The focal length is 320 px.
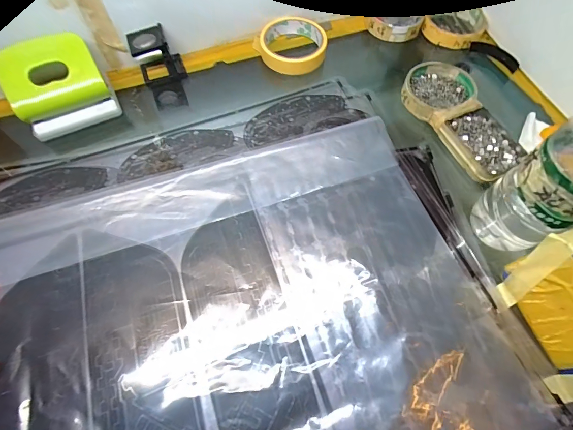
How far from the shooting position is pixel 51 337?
0.274m

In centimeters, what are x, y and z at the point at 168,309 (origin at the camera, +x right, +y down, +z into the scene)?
(-10.5, 8.3, 28.2)

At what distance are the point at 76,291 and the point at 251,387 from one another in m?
0.180

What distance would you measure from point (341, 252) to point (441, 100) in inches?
9.60

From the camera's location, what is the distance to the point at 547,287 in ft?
0.829

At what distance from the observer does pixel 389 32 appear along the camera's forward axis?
1.471 ft

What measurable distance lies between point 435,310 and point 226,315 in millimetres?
185

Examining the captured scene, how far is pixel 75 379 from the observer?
25.8 cm

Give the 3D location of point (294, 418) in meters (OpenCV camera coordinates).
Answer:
(0.006, 0.157, 0.246)

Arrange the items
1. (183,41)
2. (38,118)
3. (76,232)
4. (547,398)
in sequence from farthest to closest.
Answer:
(183,41)
(38,118)
(76,232)
(547,398)

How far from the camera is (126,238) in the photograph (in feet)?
1.037

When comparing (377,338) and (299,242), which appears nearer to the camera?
(377,338)

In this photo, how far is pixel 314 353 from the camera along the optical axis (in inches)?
10.52

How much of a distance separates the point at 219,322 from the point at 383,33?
1.444ft

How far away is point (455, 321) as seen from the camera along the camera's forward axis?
27.8 cm

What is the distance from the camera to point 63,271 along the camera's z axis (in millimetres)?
305

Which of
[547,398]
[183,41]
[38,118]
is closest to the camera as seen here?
[547,398]

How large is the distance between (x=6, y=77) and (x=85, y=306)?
24.1 centimetres

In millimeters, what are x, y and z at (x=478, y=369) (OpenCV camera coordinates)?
(157, 127, 261)

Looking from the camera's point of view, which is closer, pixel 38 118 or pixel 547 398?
pixel 547 398

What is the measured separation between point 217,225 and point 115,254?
9.9 cm

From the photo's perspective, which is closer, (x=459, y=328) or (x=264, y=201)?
(x=459, y=328)

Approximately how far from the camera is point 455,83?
41.0cm
